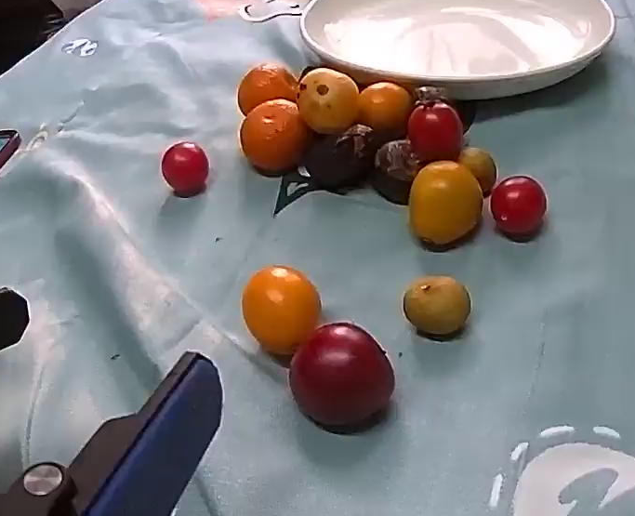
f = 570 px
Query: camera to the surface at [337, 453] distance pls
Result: The depth is 20.5 centimeters.
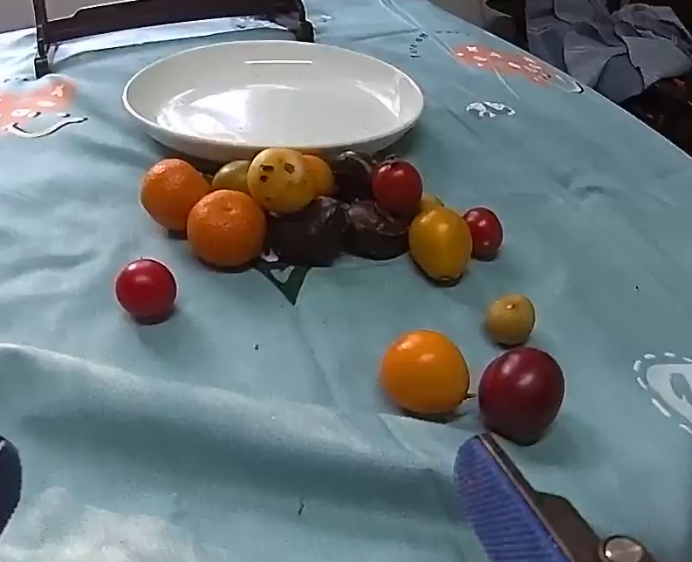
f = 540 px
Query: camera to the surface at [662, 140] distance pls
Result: The depth is 52.7 centimeters.
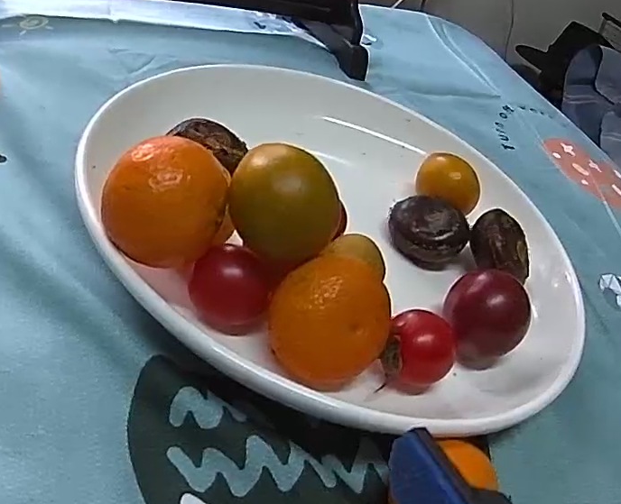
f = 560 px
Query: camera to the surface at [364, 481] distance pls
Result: The depth is 18.7 centimeters.
